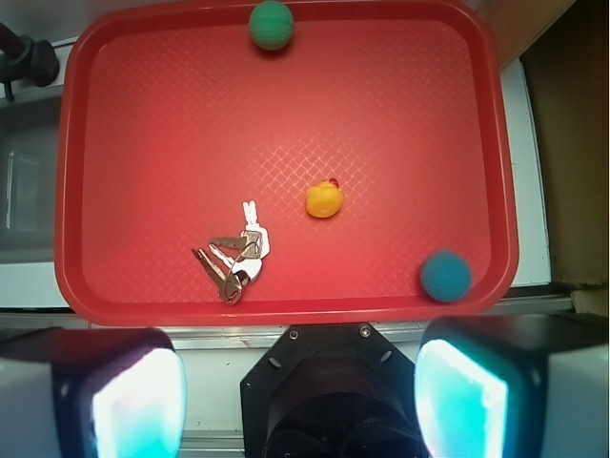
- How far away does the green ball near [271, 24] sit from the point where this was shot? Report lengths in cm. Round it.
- 28 cm
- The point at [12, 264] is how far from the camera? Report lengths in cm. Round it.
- 31 cm
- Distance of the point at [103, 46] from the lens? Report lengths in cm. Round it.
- 31 cm
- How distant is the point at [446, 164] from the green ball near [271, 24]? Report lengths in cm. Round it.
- 21 cm
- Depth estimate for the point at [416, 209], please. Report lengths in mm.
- 290 mm
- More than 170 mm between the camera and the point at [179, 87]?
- Yes
